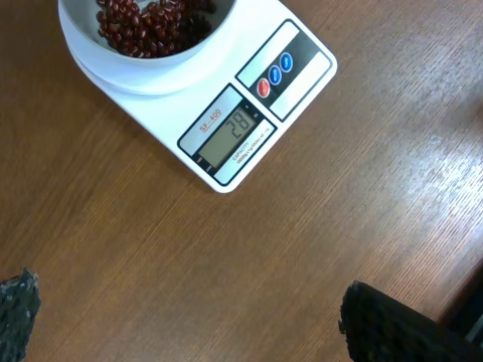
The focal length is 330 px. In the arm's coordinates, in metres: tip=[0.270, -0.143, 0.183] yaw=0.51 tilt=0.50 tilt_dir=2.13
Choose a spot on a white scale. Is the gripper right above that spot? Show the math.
White scale: at (259, 73)
Going straight down, the gripper lands at: (199, 229)
Offset right in the picture ≈ 0.048 m
Offset up in the picture ≈ 0.131 m
Picture right, in the arm's axes = (cos(yaw), sin(yaw)) = (cos(0.51), sin(0.51)) = (0.873, 0.488)
Picture up, in the arm's axes = (-sin(yaw), cos(yaw)) = (-0.488, 0.873)
Move = offset right * picture right + offset up * picture up = 0.048 * (0.873, 0.488) + 0.131 * (-0.488, 0.873) = (-0.022, 0.138) m
Target = tip + move = (0.270, -0.143) + (-0.022, 0.138) = (0.248, -0.005) m
Distance to move = sqrt((-0.022)^2 + 0.138^2) = 0.140 m
Lined up (within 0.02 m)? 0.140 >= 0.02, so no
